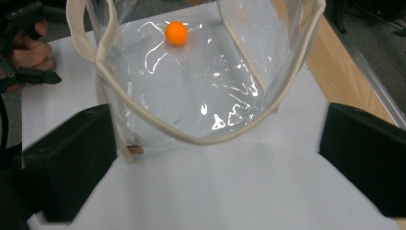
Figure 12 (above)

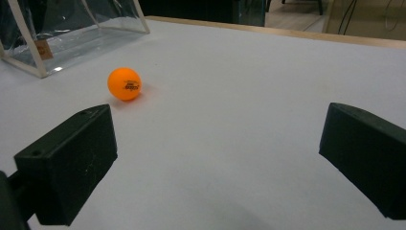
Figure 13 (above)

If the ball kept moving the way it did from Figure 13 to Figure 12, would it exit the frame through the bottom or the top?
the top
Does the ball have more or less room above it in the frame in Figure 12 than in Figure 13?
less
